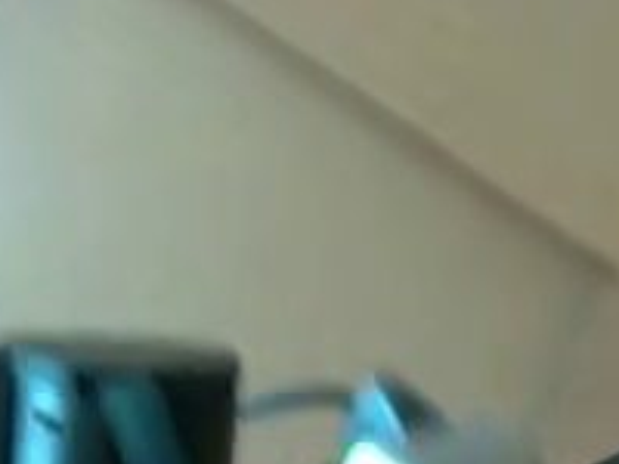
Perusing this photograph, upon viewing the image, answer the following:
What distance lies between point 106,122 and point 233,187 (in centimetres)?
12.9

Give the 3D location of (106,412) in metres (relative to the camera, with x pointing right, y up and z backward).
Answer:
(-0.044, -0.041, -0.231)

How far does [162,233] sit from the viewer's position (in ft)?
3.18

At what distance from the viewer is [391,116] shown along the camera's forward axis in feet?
3.34

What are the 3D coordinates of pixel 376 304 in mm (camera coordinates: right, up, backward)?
(68, -72, -989)

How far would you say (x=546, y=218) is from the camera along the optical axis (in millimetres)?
993

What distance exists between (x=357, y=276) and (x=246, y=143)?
0.17 metres

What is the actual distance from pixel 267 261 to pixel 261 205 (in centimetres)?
5.5

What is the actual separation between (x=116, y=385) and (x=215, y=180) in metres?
0.76

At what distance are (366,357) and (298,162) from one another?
20.2 cm

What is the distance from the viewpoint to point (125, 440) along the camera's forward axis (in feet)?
0.76

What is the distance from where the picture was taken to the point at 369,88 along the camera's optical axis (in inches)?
38.75

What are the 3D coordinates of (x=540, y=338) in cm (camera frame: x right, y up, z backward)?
(23.6, -10.9, -100.3)

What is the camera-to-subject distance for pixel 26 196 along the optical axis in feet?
3.13

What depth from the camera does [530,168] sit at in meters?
0.92

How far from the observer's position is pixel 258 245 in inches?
38.68

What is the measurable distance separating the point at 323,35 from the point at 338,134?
10.8 cm

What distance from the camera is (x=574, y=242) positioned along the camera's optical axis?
0.99 meters
